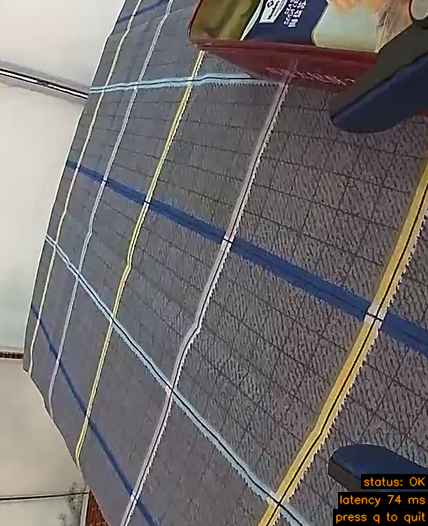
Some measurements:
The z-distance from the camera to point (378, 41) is 15.9 cm.
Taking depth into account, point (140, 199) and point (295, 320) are 19.6 cm apart.
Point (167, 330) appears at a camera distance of 28.5 cm.
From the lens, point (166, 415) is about 27.2 cm away.
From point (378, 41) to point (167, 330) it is 21.6 cm.
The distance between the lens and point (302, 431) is 18.4 cm.
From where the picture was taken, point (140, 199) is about 34.9 cm away.
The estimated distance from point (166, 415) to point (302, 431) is 11.7 cm.
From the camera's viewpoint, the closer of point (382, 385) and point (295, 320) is point (382, 385).
